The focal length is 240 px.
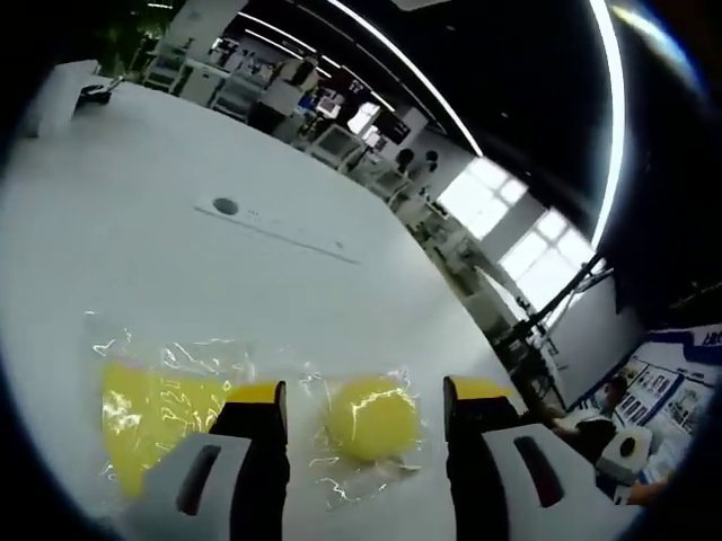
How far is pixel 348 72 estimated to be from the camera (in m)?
2.32

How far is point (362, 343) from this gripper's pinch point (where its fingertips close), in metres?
0.16

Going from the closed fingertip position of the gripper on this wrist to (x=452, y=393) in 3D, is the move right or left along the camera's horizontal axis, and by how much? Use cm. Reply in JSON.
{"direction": "right", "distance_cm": 3.8}

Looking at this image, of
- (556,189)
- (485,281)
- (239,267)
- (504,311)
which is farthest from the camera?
(556,189)

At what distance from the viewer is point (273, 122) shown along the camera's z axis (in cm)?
213.6

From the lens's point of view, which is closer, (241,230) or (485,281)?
(241,230)

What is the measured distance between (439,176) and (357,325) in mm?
6071

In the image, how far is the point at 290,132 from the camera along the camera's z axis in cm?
241.5

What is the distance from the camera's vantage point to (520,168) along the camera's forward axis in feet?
12.47

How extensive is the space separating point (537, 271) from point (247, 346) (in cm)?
490.0

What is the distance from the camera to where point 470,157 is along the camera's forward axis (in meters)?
5.05

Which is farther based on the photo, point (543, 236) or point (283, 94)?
point (543, 236)

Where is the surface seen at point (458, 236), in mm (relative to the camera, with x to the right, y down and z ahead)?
(1877, -695, 4557)

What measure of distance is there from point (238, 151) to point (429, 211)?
452.8 centimetres

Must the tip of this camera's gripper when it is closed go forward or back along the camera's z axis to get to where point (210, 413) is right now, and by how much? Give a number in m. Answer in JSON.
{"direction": "back", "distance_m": 0.035}

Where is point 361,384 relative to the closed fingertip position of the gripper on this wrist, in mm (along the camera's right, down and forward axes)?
(-1, 43, 56)

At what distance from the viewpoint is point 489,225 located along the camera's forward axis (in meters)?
4.55

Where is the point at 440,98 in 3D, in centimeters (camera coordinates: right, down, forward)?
(140.1, -321.9, 347.1)

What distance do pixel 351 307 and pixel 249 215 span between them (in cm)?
19.7

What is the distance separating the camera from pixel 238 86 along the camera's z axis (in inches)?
70.05

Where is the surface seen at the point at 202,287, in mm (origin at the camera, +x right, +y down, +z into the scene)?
(-150, 16, 183)

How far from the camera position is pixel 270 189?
41.3 centimetres

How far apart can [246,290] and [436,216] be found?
4.80 metres

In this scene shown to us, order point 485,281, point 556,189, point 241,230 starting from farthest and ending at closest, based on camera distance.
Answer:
1. point 556,189
2. point 485,281
3. point 241,230

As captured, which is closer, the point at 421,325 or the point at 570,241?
the point at 421,325

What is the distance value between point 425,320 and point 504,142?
4.87 m

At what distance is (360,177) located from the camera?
3.00 meters
